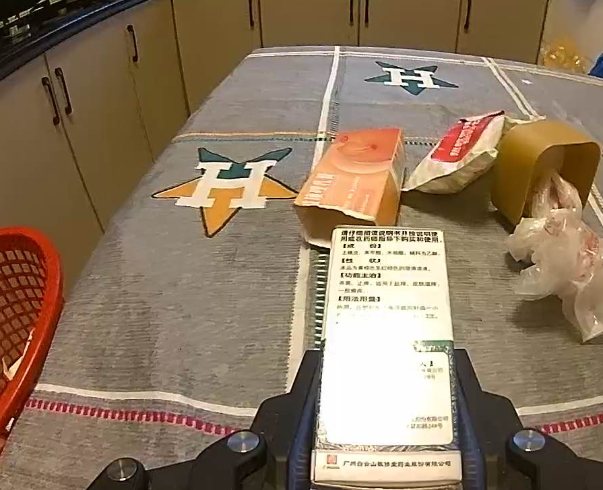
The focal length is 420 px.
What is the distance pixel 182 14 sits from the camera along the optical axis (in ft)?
4.57

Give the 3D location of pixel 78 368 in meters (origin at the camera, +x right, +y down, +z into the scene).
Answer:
(-0.114, 0.059, 0.179)

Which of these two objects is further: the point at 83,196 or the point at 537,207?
the point at 83,196

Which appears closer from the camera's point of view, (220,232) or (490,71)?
(220,232)

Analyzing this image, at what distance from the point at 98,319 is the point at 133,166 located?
4.077 ft

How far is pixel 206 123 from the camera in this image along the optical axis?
1.195 feet

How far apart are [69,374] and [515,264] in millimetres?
246

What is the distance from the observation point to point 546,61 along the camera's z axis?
79.5 cm

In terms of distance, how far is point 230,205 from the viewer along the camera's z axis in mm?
269

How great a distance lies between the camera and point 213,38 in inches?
57.17

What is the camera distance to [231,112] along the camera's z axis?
381 mm

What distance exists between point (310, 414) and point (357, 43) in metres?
1.54

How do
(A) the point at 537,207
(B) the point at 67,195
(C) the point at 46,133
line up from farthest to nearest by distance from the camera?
(B) the point at 67,195
(C) the point at 46,133
(A) the point at 537,207

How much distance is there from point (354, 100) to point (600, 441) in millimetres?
355

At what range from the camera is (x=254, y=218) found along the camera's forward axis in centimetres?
25.7

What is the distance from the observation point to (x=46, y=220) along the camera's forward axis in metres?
0.89

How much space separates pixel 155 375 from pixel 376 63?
0.45 metres

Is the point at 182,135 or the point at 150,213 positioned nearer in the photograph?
the point at 150,213

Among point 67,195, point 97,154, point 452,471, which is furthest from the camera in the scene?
point 97,154

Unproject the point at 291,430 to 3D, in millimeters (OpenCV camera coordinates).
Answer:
(-4, 40, 84)

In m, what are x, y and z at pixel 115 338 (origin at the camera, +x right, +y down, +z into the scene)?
(-0.096, 0.045, 0.191)

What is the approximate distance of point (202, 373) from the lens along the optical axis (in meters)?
0.18

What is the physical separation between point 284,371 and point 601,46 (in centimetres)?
121.5
